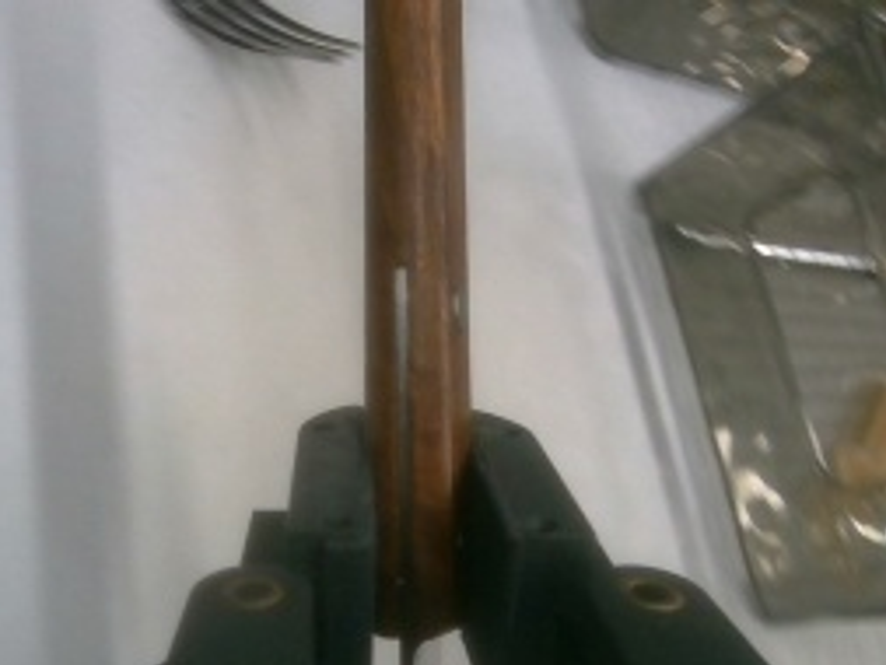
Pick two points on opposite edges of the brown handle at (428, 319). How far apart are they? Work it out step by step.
Actual span ~ 1.1 cm
Edges: (368, 320), (462, 319)
Span in the image = sqrt((462 - 368)**2 + (320 - 319)**2) = 94 px
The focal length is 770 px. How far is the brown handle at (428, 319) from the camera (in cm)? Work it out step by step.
Depth = focal length * actual span / span in the image = 770 * 1.1 / 94 = 9.0 cm
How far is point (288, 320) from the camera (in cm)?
17.5
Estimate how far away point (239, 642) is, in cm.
6.3
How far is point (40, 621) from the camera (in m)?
0.133
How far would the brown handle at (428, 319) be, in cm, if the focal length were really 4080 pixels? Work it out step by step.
Depth = focal length * actual span / span in the image = 4080 * 1.1 / 94 = 47.7 cm
